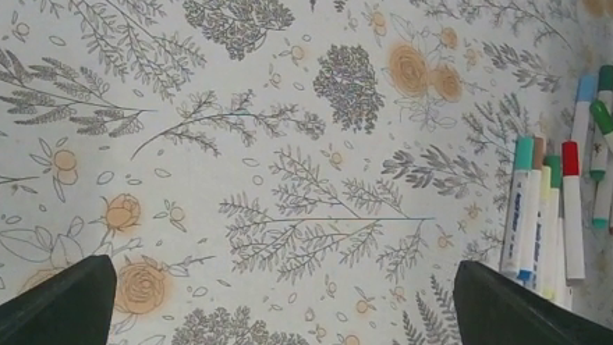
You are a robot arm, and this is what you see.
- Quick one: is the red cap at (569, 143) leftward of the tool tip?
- no
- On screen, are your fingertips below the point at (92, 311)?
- no
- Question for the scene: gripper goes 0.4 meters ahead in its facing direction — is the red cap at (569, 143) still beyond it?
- no
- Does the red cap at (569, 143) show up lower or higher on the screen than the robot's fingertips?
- higher
